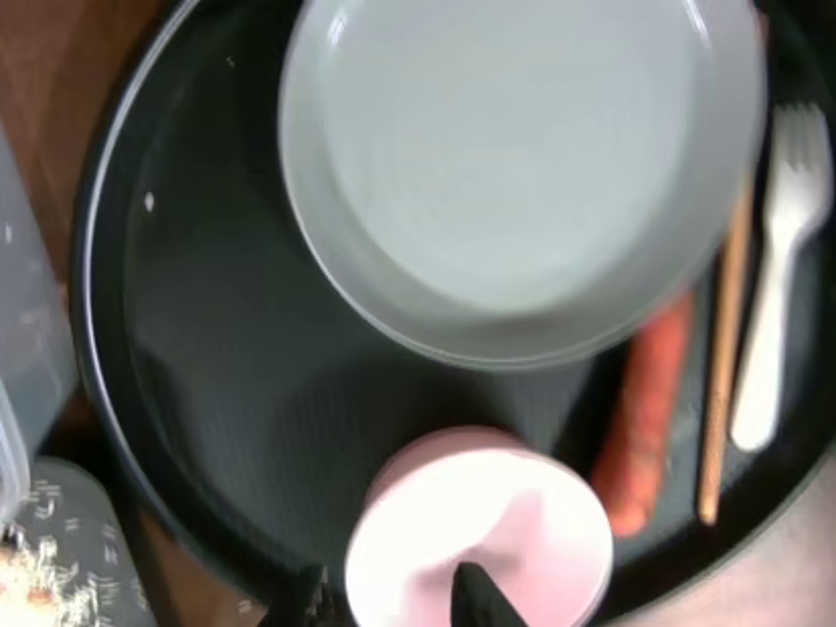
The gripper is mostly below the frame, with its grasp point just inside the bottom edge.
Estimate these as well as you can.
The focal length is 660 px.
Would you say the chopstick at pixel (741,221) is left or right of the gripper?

Right

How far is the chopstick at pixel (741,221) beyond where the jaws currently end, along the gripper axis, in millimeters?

Roughly 215mm

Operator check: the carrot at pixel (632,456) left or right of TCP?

Right

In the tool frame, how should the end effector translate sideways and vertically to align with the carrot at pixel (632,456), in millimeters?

Right: 109mm, down: 99mm

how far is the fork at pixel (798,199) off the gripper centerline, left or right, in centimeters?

Right: 17.2cm

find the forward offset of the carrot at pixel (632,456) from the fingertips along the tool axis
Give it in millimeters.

Roughly 183mm

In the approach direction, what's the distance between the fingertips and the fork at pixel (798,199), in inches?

Roughly 8.4in

